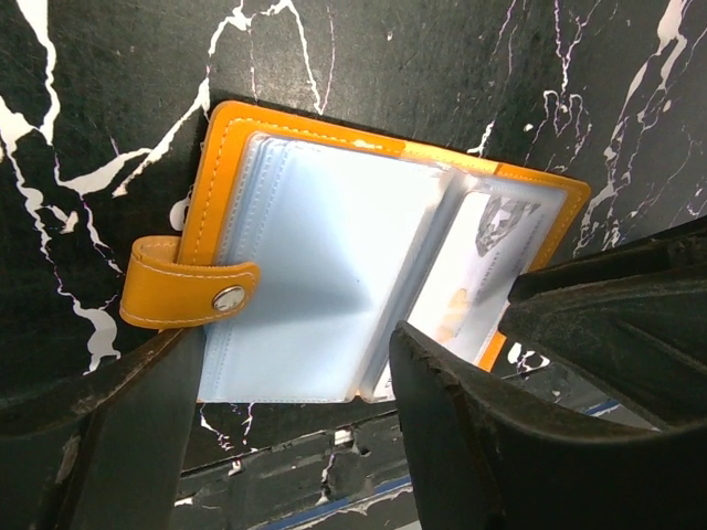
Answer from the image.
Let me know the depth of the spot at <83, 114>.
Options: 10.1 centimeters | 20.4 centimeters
10.1 centimeters
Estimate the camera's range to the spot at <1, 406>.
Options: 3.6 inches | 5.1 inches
5.1 inches
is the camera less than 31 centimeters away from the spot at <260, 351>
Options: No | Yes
Yes
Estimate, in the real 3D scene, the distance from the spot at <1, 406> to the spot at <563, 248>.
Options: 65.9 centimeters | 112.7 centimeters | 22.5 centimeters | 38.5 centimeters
22.5 centimeters
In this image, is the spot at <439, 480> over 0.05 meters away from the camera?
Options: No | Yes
Yes
